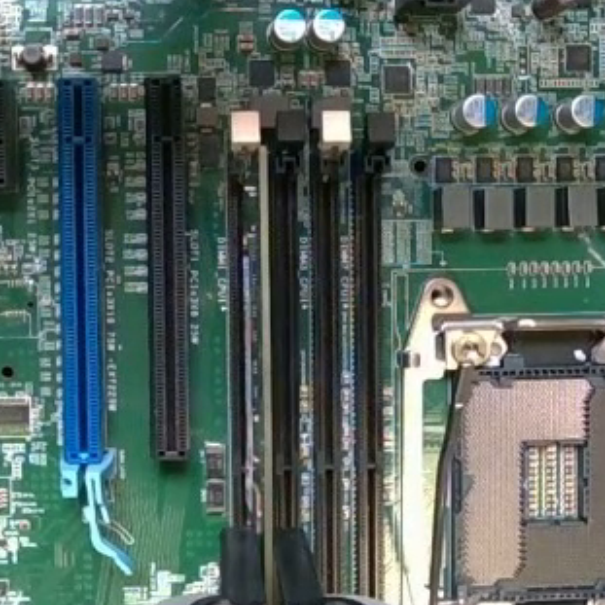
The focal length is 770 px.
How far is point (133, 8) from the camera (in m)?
0.187
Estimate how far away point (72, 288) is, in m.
0.180
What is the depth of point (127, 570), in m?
0.174
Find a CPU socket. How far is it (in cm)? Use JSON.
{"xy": [551, 471], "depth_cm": 19.1}
